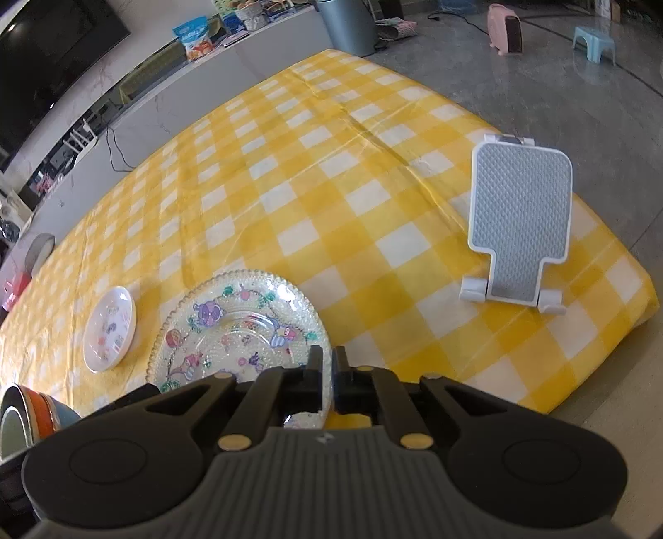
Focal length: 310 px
Pixel (506, 59) is how far from the camera? roughly 95.7 centimeters
How far is pixel (489, 129) from where the picture was taken? roughly 24.3 centimeters
Compared with pixel (199, 395), is pixel (531, 225) farther from the camera? yes
